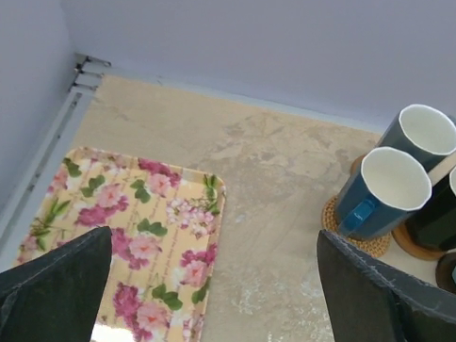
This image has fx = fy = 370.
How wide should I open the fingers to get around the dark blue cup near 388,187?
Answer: 7.3 cm
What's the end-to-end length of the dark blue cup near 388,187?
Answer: 11.9 cm
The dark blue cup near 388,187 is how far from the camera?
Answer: 40.9 cm
